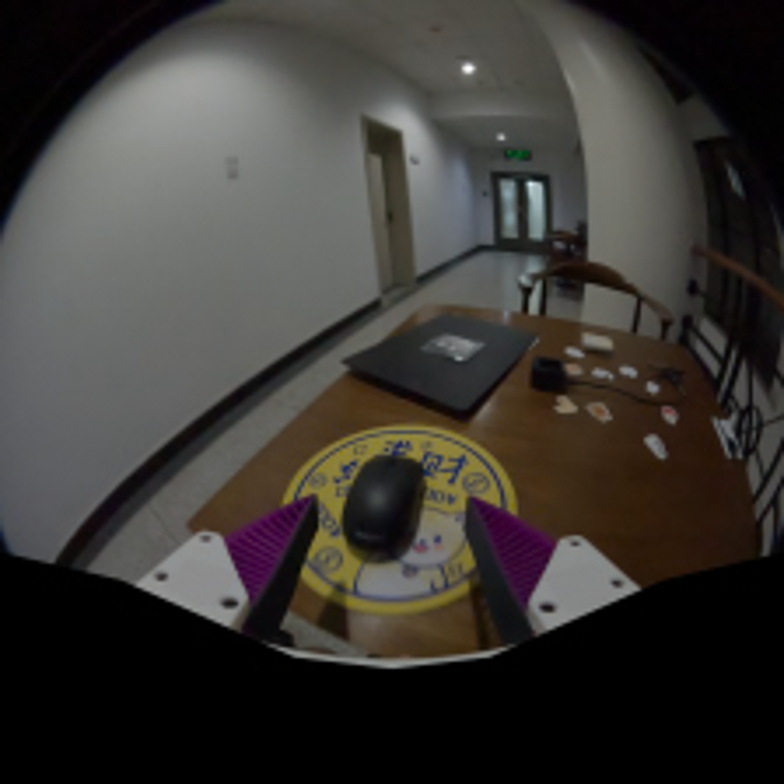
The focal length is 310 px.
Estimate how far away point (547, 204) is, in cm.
482.8
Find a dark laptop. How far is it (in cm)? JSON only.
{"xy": [449, 362], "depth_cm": 47.7}
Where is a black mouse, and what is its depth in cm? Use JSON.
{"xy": [383, 509], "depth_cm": 22.5}
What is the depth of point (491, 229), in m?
5.72
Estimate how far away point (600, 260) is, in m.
1.30
